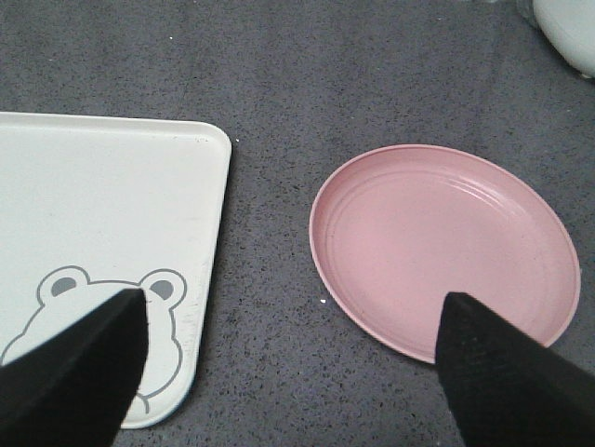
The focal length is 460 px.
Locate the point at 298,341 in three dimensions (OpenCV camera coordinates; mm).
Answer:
(0, 92, 318)

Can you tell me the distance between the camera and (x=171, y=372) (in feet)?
0.970

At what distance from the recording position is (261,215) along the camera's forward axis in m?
0.385

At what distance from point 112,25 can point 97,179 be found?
10.34 inches

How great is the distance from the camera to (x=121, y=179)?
39.6 cm

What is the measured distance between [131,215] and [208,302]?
102 millimetres

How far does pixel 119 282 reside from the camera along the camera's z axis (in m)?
0.335

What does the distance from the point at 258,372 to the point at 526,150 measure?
334 millimetres

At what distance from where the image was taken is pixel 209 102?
1.561 ft

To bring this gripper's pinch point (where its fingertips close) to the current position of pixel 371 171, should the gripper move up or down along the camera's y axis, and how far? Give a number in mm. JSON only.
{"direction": "up", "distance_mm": 62}

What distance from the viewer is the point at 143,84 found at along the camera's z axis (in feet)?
1.608

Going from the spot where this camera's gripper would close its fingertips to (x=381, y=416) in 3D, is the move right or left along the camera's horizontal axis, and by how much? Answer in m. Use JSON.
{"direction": "right", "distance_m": 0.052}

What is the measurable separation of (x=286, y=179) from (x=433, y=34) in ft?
1.032

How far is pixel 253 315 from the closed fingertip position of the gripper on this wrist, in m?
0.215

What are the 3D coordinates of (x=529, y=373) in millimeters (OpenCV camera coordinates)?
(40, 29, 81)

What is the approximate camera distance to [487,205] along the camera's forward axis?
0.390 metres

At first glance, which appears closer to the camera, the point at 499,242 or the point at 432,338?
the point at 432,338

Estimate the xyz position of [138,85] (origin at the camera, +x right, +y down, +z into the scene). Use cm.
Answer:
(-16.8, -13.0, 48.8)

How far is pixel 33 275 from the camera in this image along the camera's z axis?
0.337m

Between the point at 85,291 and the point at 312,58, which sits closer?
the point at 85,291

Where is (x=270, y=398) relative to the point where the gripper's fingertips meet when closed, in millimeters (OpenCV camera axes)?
(-18, 90, 173)

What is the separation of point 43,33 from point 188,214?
1.112ft

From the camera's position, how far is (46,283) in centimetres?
33.3

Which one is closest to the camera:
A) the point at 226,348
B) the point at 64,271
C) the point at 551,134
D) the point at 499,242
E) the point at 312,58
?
the point at 226,348

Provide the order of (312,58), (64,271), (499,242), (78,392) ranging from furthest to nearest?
1. (312,58)
2. (499,242)
3. (64,271)
4. (78,392)

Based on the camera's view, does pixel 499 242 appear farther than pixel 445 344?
Yes

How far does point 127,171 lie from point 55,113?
11.9cm
